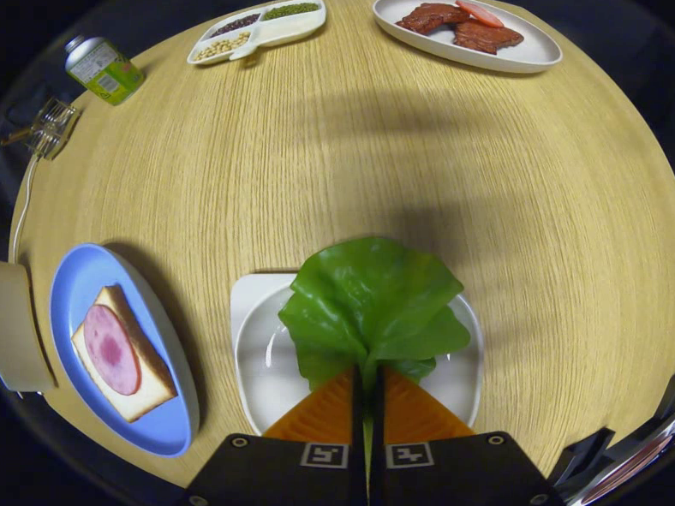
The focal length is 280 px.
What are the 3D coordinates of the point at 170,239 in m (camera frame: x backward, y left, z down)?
(-0.186, 0.127, -0.012)

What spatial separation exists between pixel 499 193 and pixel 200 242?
20.4cm

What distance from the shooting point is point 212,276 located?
0.578 ft

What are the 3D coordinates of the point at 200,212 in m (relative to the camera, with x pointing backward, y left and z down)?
(-0.185, 0.099, -0.033)

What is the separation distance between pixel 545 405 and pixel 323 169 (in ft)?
0.804

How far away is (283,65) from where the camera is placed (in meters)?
0.195

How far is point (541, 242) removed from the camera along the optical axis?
0.480ft

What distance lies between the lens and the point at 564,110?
0.145m

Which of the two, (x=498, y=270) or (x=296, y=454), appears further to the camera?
(x=498, y=270)

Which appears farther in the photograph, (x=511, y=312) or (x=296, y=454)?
(x=511, y=312)

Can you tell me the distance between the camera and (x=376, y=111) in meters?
0.173

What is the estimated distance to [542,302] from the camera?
0.463 ft

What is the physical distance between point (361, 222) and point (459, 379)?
0.407 feet

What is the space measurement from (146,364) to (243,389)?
0.257 ft

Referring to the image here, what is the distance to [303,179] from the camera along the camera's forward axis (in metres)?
0.176

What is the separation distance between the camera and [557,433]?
0.119 meters

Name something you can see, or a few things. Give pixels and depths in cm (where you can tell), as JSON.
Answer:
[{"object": "table", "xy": [414, 160], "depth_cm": 16.5}, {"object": "blue plate", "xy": [80, 280]}, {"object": "bread", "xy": [145, 400]}, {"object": "leafy greens", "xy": [369, 306]}, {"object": "white tray", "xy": [255, 348], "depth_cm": 15.5}]

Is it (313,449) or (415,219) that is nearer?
(313,449)
